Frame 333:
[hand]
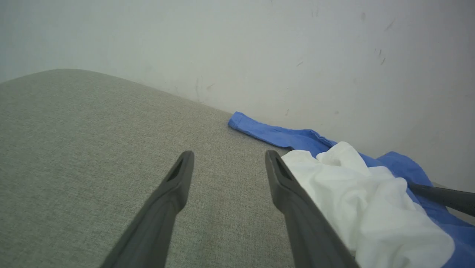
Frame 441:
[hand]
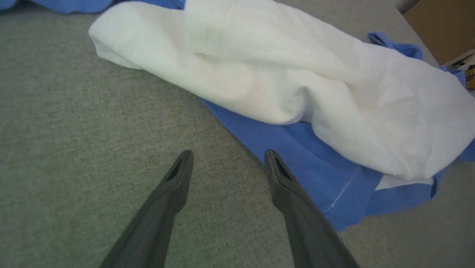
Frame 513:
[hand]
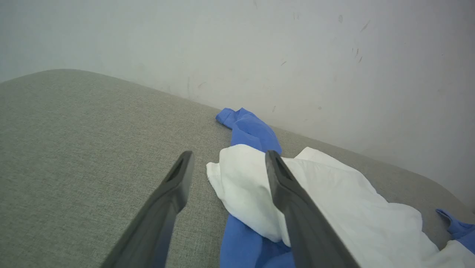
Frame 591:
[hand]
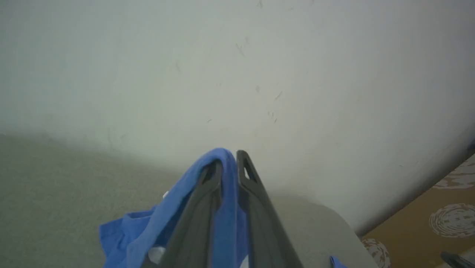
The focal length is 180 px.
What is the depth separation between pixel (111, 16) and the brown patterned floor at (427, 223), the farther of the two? 389 mm
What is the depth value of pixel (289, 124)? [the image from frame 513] 574 mm
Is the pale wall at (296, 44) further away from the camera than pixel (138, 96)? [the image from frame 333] yes
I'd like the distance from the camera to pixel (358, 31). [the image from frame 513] 420 mm
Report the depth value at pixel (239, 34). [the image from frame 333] 430 mm
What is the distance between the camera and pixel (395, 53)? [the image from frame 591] 472 mm
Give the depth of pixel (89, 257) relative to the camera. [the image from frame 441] 83 mm
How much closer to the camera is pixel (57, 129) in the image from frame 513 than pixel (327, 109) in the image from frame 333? 272 mm
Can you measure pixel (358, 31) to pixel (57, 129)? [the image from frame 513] 600 mm
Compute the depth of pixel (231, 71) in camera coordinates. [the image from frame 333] 480 mm
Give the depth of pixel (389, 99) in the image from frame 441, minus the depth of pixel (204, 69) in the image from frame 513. -372 mm
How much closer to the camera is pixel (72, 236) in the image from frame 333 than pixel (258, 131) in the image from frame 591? 407 mm
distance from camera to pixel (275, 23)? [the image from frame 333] 406 mm
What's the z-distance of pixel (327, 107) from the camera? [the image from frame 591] 523 mm
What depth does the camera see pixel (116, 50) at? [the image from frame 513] 511 mm
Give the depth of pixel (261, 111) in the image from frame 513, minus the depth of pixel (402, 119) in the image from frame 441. 423 mm
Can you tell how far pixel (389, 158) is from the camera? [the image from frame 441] 111 mm
